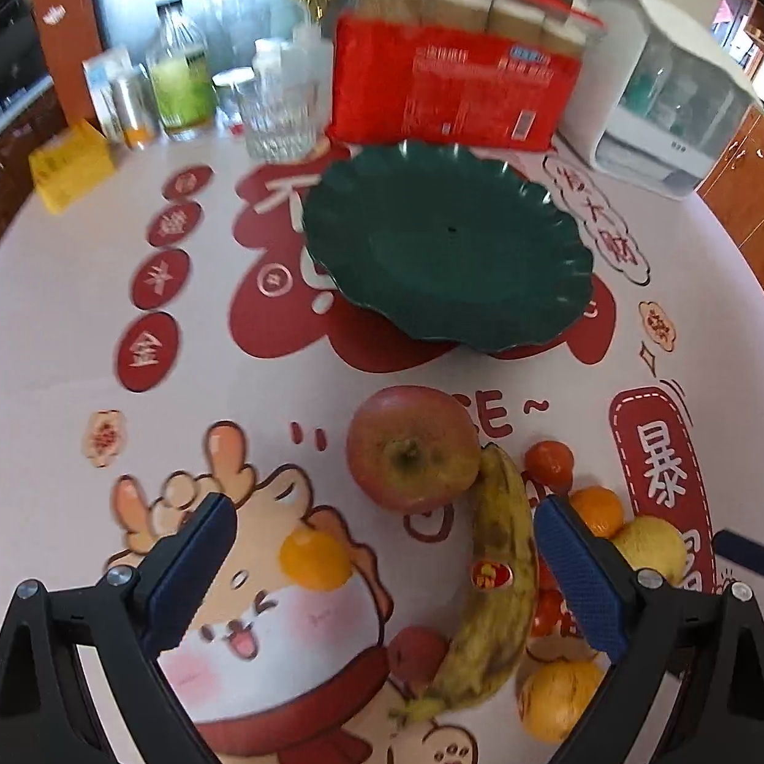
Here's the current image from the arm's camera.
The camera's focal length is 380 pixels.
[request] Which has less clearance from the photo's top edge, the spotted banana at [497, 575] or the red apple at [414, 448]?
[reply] the red apple
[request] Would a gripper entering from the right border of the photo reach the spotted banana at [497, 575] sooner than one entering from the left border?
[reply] yes
